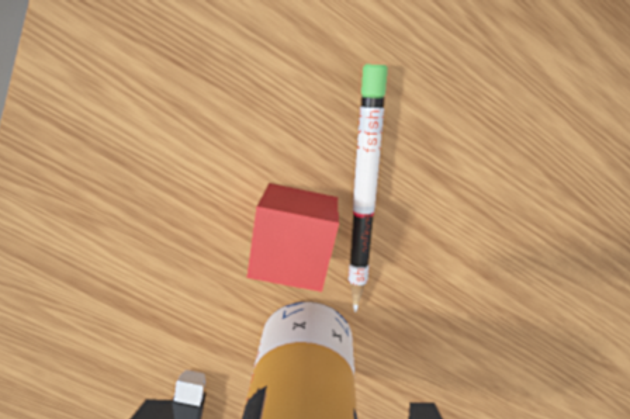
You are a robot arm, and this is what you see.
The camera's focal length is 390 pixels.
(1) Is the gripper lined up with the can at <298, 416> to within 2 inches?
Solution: Yes.
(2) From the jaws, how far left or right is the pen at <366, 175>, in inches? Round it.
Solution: 1 inch to the right.
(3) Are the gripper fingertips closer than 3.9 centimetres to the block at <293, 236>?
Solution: No.
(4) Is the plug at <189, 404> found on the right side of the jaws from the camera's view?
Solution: No.
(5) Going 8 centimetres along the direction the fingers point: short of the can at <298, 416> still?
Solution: No.
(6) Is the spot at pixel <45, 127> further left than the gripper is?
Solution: Yes.
